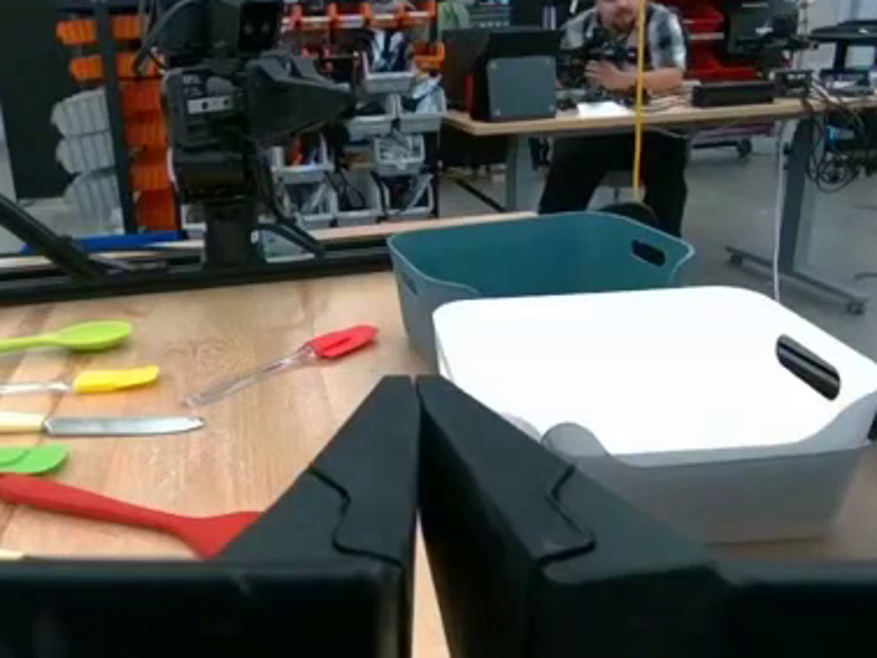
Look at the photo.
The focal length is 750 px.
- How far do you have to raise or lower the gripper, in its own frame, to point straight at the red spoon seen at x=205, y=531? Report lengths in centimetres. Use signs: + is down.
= 20.7
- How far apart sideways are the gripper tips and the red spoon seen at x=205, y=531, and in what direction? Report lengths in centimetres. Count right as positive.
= -7.8
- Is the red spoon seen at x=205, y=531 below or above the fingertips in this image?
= below
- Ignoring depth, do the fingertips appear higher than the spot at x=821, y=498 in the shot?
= yes
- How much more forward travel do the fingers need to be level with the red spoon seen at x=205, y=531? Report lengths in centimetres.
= 22.0
